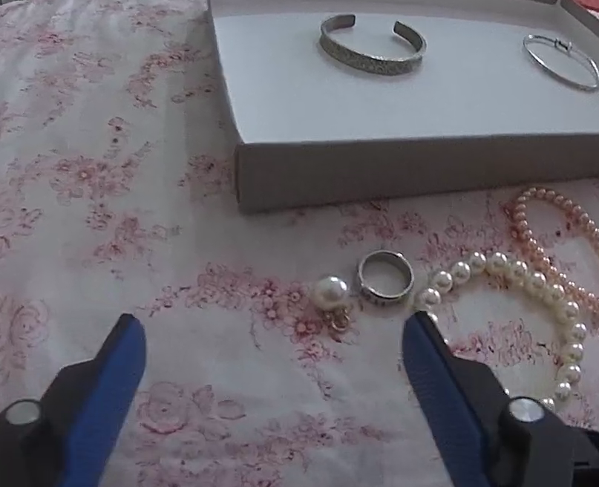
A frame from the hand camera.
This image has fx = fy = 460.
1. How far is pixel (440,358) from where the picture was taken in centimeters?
9.5 centimetres
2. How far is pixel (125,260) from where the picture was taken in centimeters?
15.9 centimetres
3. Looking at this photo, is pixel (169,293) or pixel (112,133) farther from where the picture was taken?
Pixel (112,133)
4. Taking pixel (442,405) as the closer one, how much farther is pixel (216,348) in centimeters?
5.3 centimetres
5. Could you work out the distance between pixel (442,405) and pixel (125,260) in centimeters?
12.0 centimetres
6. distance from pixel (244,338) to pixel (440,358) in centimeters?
7.1 centimetres
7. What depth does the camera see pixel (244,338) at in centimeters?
14.6 centimetres
